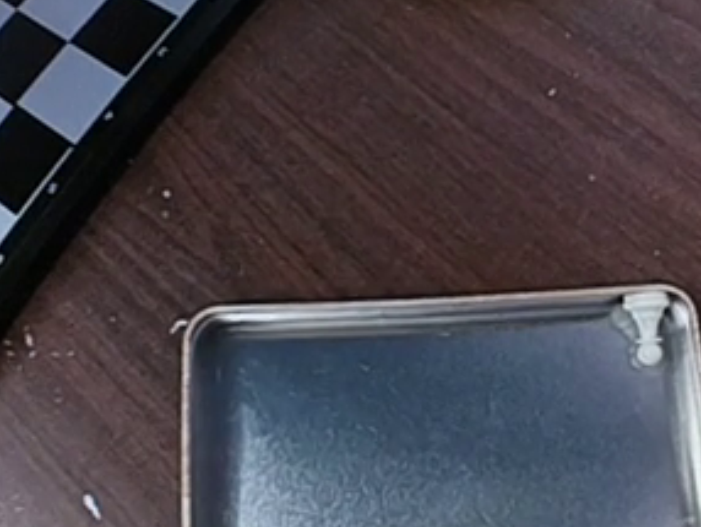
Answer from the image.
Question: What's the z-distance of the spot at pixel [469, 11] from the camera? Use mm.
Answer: 318

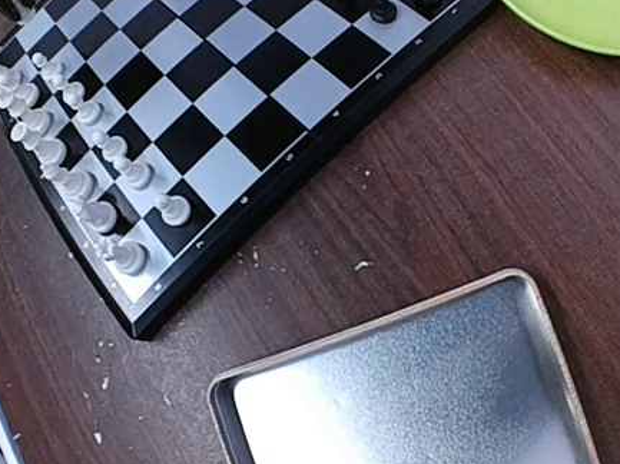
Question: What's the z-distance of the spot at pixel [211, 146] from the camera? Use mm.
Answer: 256

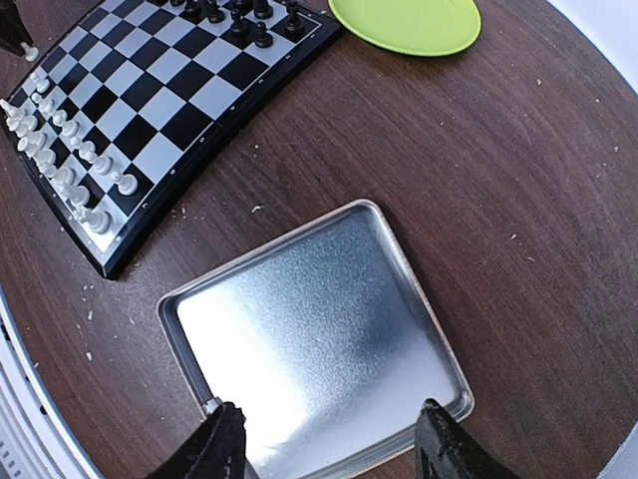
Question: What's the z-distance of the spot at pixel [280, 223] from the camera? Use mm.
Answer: 235

